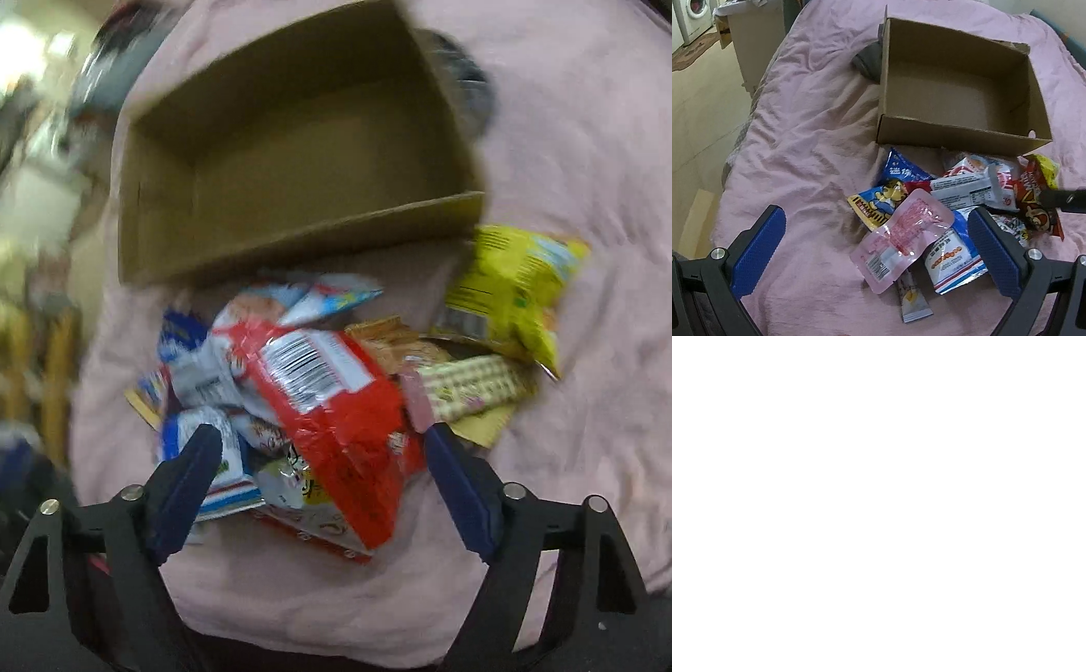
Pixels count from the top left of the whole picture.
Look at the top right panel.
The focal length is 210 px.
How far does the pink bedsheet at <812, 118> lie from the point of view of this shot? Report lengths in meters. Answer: Approx. 0.311 m
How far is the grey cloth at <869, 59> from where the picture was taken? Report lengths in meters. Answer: Approx. 0.389 m
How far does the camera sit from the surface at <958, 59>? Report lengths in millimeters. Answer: Approx. 348 mm
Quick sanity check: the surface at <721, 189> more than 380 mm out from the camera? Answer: Yes
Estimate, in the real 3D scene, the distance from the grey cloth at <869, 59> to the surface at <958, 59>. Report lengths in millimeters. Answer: Approx. 176 mm
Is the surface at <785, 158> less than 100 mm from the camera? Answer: No
